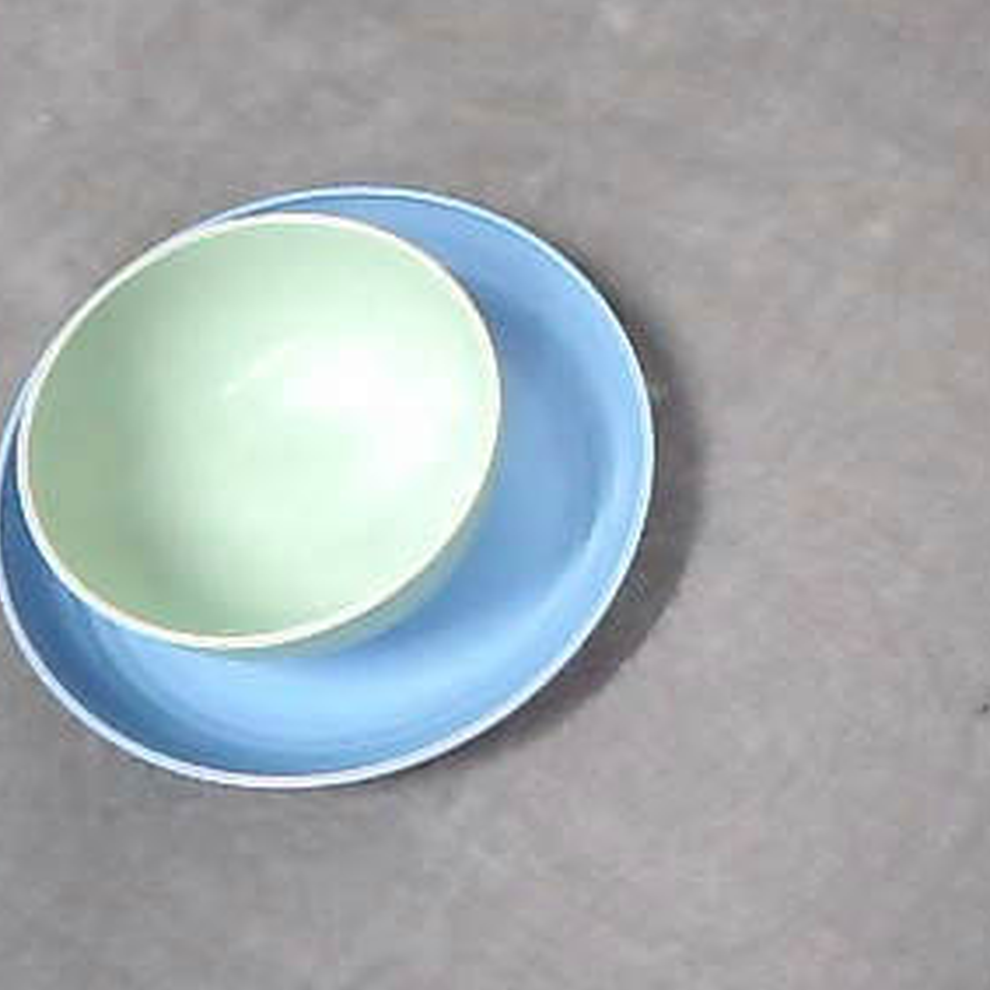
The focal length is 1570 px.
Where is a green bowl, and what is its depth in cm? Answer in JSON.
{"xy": [257, 418], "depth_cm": 49.1}
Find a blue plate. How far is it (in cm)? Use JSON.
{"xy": [264, 722], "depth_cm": 46.3}
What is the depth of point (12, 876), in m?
0.464
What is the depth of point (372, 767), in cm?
44.4
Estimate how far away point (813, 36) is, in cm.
54.3
